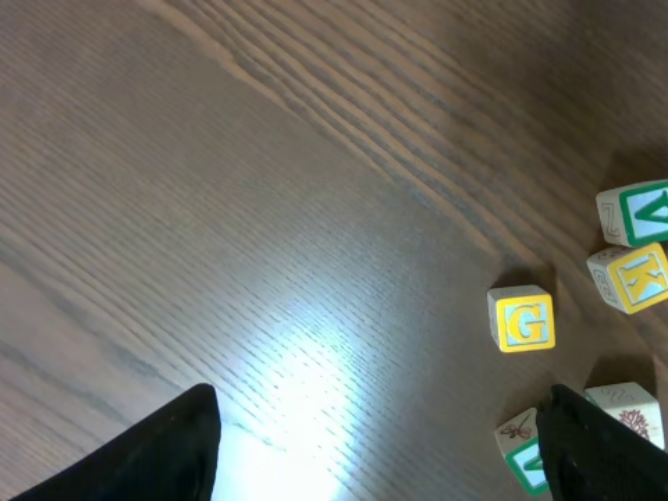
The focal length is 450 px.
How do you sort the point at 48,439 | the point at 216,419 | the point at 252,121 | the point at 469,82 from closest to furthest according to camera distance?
the point at 216,419 < the point at 469,82 < the point at 252,121 < the point at 48,439

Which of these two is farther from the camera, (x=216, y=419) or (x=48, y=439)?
(x=48, y=439)

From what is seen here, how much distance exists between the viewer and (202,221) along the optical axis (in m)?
0.295

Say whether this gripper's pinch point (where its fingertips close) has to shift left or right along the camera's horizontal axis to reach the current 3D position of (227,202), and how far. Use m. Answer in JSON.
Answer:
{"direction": "left", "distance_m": 0.074}

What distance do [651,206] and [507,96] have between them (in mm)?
99

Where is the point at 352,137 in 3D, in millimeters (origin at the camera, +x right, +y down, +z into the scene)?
(12, -68, 273)

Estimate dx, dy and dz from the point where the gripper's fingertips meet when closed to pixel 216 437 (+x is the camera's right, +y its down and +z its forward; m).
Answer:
(-0.033, 0.006, 0.005)

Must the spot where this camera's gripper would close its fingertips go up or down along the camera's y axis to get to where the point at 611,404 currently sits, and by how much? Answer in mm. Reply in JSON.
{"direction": "down", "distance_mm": 52}

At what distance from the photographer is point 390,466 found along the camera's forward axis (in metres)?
0.290

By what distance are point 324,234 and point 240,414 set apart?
132 millimetres

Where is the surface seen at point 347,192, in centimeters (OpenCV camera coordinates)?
(0.9, -3.5, 27.7)

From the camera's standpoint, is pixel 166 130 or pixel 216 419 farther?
pixel 166 130

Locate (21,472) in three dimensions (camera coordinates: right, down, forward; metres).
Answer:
(-0.219, 0.157, 0.336)

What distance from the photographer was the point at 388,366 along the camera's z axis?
0.283 metres

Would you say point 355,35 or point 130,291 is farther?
point 130,291

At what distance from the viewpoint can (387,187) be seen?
272 millimetres

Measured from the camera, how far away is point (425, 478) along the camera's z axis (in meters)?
0.286

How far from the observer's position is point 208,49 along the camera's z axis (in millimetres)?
284

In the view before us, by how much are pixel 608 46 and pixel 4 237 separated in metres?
0.398

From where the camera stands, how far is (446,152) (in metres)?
0.265

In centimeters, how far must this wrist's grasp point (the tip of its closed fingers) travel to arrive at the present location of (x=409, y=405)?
20.3

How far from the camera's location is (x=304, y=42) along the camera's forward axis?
0.273 meters

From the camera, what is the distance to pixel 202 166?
29.1 centimetres

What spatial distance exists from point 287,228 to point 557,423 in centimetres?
22.0

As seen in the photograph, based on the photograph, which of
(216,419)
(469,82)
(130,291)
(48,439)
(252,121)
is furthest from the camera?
(48,439)

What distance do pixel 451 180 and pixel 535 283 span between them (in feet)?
0.263

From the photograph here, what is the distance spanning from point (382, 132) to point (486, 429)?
195 mm
